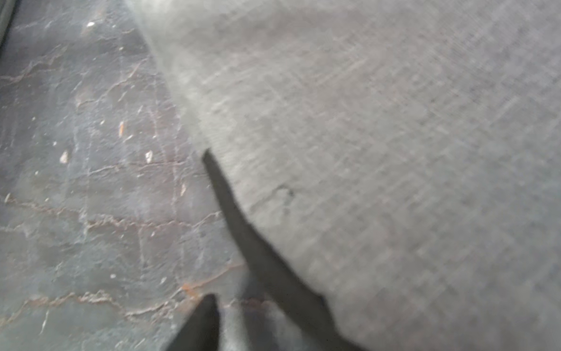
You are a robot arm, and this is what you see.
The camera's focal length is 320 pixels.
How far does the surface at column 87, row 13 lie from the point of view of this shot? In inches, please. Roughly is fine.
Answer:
7 in.
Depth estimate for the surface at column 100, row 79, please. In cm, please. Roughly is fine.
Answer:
16 cm.
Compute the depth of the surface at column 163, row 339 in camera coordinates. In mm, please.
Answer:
124 mm.
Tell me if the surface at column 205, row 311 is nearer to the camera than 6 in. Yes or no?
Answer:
Yes.
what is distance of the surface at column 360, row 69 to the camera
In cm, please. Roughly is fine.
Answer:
8 cm.
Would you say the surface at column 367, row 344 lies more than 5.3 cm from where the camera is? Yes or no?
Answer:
Yes.
